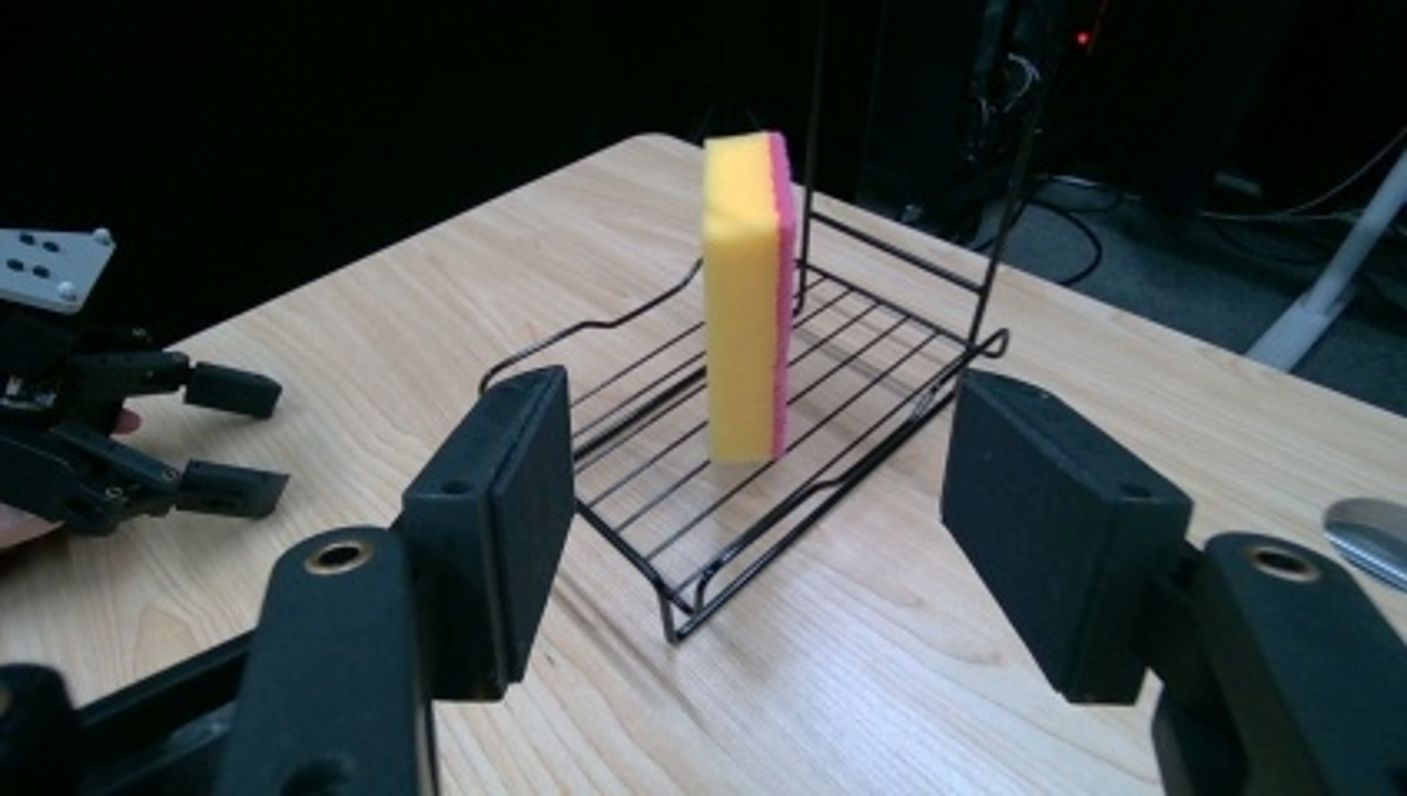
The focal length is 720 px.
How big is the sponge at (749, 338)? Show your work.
Physical size ≈ 12.3 cm
Edge pixels: (749, 134), (749, 459)
Apparent size = 459 − 134 = 325 px
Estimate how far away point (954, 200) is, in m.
1.599
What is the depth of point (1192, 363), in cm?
37.2
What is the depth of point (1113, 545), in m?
0.070
